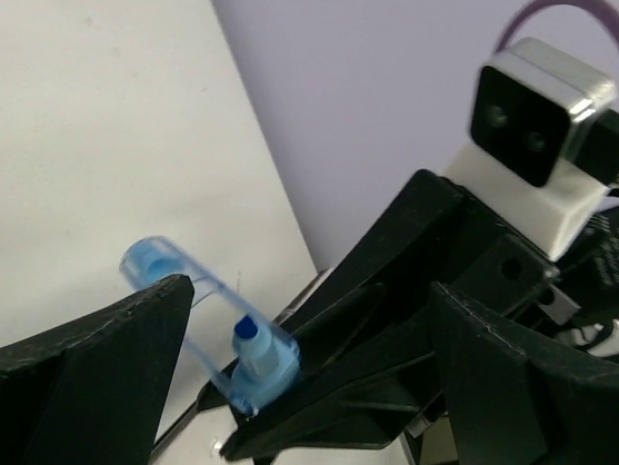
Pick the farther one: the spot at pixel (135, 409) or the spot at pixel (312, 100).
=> spot at pixel (312, 100)
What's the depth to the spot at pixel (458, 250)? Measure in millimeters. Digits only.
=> 167
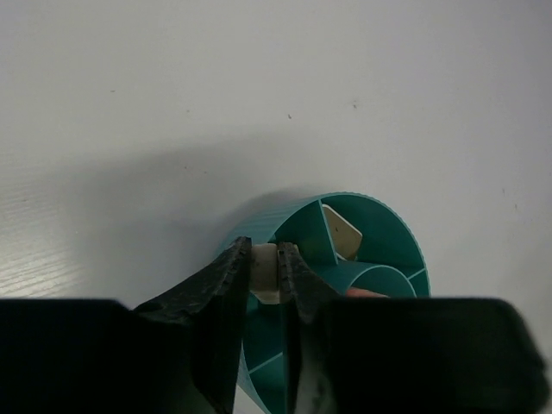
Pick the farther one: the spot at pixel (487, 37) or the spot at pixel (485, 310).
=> spot at pixel (487, 37)
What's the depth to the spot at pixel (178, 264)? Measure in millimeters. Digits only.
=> 253
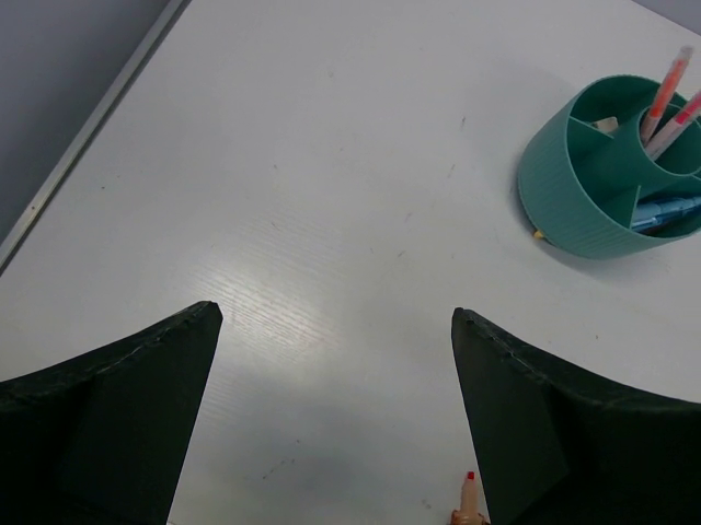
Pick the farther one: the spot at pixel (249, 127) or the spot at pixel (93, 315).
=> spot at pixel (249, 127)
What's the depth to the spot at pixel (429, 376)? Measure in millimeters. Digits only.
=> 374
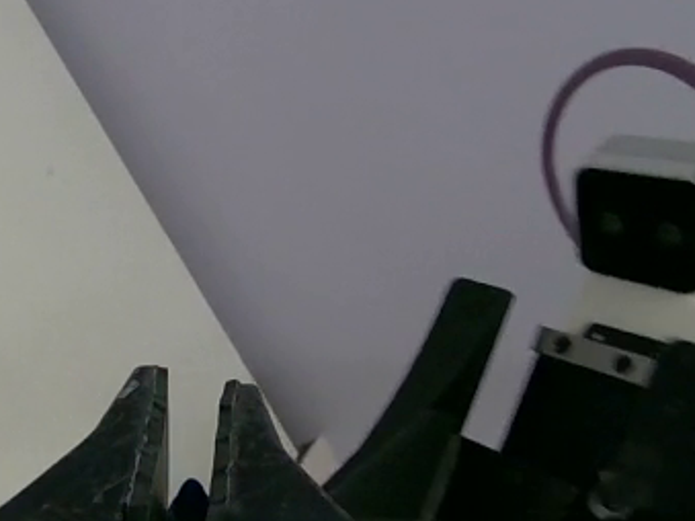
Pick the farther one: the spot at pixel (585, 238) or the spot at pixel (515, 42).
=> spot at pixel (515, 42)
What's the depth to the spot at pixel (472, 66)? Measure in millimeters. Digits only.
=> 722
